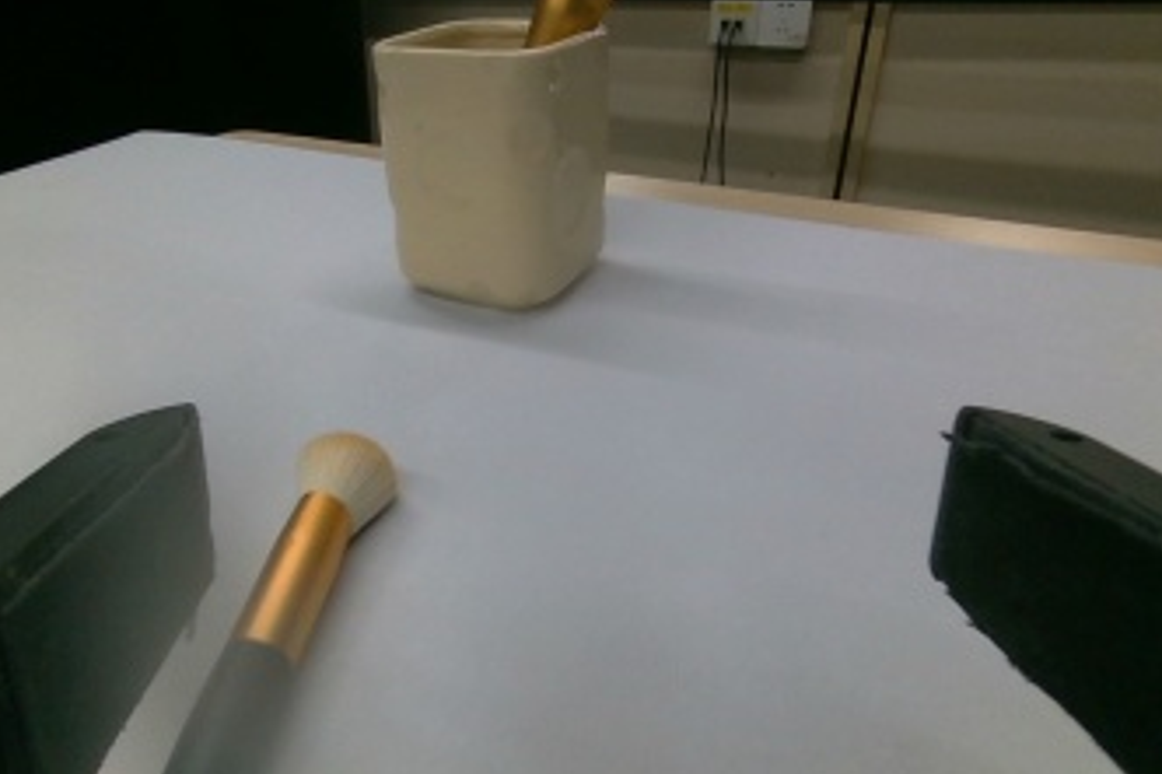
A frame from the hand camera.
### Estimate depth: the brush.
18.8 cm from the camera.

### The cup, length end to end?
Roughly 13.4 cm.

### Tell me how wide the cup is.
Around 9.5 cm across.

